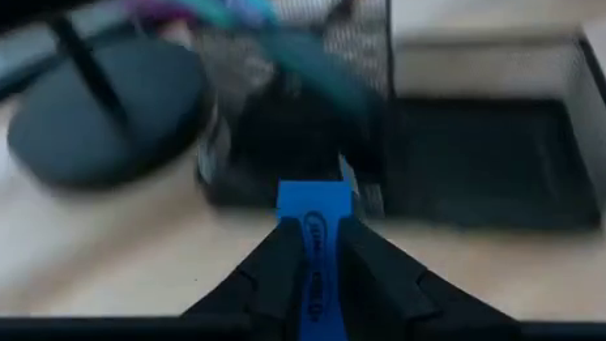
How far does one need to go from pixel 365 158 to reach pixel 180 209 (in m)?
0.117

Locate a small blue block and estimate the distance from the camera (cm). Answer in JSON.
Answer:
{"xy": [314, 224], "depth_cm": 10.4}

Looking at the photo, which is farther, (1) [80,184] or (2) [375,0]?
(1) [80,184]

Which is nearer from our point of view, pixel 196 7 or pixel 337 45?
pixel 196 7

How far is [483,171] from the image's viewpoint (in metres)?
0.241

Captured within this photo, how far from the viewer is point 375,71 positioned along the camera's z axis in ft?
0.773

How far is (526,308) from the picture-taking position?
19.6 cm

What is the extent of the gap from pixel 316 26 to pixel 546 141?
14.7 centimetres

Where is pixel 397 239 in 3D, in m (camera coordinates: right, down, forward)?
(0.049, 0.036, 0.226)

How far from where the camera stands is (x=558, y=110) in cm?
25.9

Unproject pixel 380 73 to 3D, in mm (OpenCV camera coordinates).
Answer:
(43, -54, 237)

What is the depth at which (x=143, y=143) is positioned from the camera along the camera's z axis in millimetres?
266

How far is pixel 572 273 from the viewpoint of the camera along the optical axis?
0.665 feet

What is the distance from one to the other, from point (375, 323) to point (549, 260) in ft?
0.557

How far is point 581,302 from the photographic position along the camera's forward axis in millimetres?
194

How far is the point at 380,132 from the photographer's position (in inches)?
9.79

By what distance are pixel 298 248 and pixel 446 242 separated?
15.6cm

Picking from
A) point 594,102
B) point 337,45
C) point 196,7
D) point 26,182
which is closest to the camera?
point 196,7
